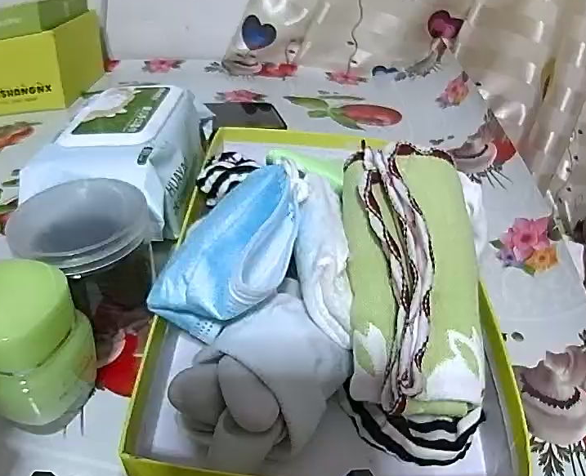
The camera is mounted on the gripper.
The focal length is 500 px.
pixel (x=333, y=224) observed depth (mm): 218
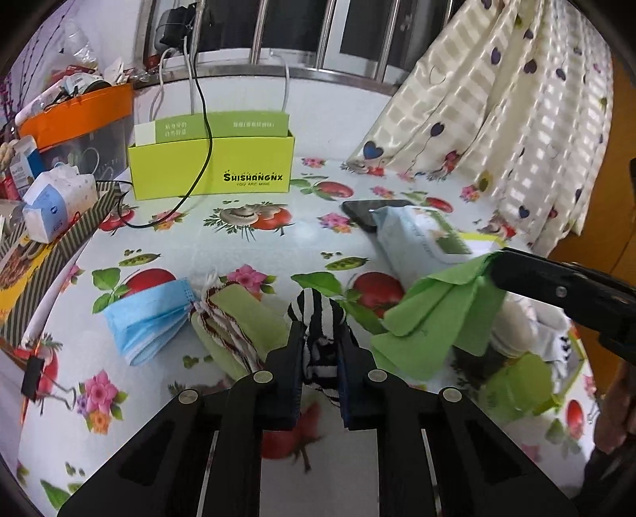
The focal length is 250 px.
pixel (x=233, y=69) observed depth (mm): 370
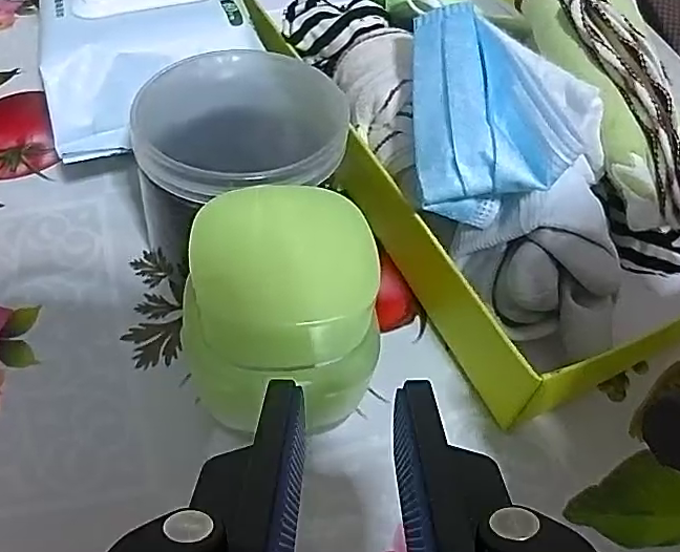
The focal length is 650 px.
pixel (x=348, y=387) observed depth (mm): 170
